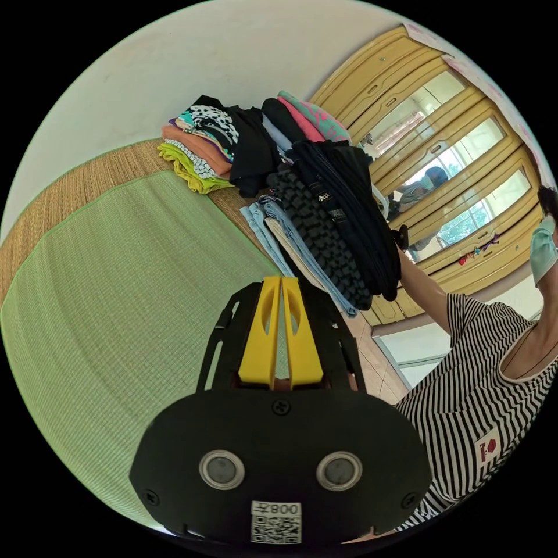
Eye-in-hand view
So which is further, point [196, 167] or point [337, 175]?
point [196, 167]
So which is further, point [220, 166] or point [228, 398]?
point [220, 166]
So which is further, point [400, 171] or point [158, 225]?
point [400, 171]
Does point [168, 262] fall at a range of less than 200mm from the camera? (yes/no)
No.
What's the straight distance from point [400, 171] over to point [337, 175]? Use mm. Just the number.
989
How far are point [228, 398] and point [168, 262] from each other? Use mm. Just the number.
356
